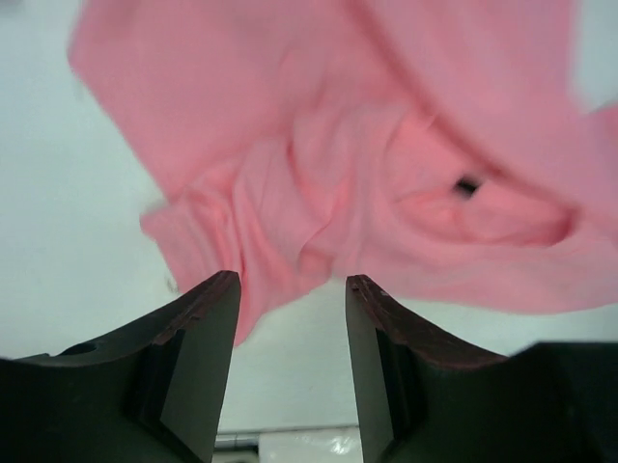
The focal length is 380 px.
From the lens, the point at (391,59) is about 294 mm away.
The camera is separated from the point at (24,195) by 288 mm.
The camera sees the point at (64,321) at a depth of 310 mm.
The camera's distance to the point at (342,183) comes out to 313 mm.
The depth at the point at (362,24) is 289 mm.
Relative to the camera, the point at (273,156) sits at a depth of 304 mm.
Measured from the camera, the point at (256,219) is 312 mm away.
